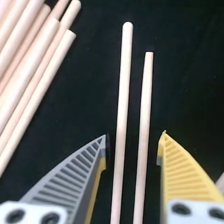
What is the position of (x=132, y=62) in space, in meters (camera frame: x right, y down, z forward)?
(0.013, -0.032, 0.136)

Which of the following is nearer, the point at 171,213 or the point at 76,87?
the point at 171,213

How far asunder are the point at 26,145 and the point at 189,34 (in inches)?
5.06

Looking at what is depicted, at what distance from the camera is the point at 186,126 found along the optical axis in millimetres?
141

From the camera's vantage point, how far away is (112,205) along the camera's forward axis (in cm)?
15.2

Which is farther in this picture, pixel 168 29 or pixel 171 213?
pixel 168 29

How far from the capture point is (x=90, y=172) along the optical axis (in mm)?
101

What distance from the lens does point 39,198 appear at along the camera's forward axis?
8.6 centimetres

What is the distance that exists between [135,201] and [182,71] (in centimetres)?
9.5

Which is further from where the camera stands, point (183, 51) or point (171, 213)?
point (183, 51)

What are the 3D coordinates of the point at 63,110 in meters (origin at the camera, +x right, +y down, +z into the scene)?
(-0.032, -0.001, 0.142)

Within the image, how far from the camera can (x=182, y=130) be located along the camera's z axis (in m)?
0.142

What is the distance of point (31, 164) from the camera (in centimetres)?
14.7

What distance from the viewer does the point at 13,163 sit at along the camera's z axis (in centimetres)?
14.7

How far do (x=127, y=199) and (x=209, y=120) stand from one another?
79mm

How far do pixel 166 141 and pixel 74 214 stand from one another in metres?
0.066

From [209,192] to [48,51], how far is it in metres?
0.119

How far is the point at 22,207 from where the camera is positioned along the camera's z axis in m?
0.076

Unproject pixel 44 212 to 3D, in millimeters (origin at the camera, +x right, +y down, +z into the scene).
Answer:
(-23, 34, 73)

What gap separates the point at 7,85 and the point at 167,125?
10.8cm

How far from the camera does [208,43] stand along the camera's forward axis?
0.436ft
